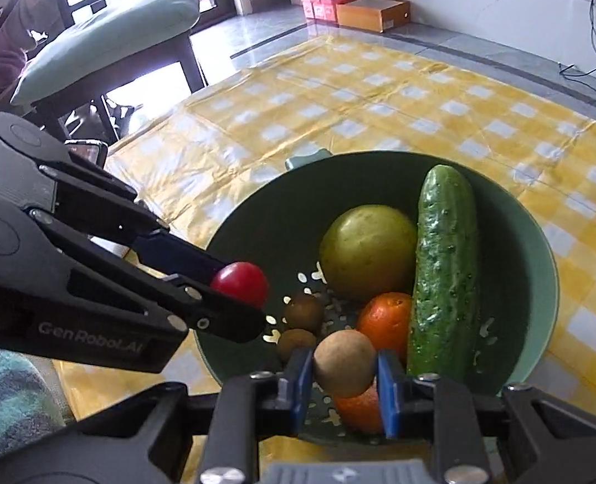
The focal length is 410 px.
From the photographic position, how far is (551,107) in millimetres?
414

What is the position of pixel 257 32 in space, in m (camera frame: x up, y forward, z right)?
(1.166, 2.107, -0.248)

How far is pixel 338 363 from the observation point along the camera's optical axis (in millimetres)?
130

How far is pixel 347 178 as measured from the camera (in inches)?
11.22

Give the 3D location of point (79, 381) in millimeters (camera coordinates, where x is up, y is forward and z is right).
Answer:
(-109, 290, -180)

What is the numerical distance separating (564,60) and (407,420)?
1.724 meters

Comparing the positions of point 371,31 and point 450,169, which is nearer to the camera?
point 450,169

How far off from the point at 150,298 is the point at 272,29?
2303 millimetres

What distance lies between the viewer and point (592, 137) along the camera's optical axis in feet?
1.196

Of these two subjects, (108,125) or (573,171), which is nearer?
(573,171)

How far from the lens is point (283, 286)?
29.9cm

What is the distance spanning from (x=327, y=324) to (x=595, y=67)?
158.0 centimetres

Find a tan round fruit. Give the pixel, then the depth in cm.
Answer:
[344,361], 13.0 cm

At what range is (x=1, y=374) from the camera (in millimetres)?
215

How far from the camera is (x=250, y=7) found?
242.2cm

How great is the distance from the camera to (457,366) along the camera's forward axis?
0.189m

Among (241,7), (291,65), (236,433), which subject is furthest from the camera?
(241,7)

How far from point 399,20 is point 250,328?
77.17 inches
